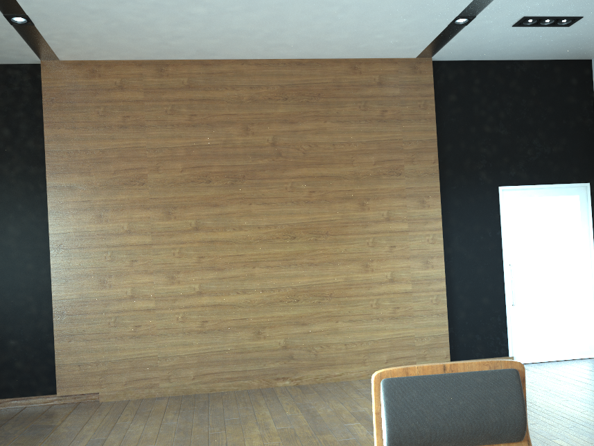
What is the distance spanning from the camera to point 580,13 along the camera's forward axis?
624 centimetres

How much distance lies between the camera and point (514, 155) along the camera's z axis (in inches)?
297

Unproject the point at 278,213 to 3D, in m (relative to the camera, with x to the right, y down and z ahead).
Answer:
(-0.21, -0.11, 6.98)

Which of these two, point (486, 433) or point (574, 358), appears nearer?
point (486, 433)

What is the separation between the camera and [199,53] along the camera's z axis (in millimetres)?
6767

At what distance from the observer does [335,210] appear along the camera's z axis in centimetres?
708

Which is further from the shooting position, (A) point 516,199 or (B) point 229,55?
(A) point 516,199

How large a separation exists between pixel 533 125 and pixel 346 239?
278 centimetres

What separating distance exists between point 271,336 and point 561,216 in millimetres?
3882

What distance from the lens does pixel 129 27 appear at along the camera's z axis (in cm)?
596

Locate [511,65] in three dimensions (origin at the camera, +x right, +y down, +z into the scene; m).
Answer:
(2.64, -1.93, 7.62)

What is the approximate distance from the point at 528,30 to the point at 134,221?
472cm

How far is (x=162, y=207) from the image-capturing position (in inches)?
268

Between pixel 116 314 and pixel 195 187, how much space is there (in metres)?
1.64

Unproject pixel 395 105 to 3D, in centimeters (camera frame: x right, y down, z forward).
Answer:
(115, -138, 726)

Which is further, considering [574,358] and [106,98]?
[574,358]

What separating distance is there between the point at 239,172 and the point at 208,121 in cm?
66

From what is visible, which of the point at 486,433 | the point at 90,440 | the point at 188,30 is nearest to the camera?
the point at 486,433

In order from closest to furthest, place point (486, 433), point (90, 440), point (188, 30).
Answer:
point (486, 433)
point (90, 440)
point (188, 30)

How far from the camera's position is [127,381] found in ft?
21.7

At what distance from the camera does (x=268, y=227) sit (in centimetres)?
695

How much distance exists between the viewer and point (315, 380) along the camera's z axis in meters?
6.88

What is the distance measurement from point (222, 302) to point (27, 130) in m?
2.84
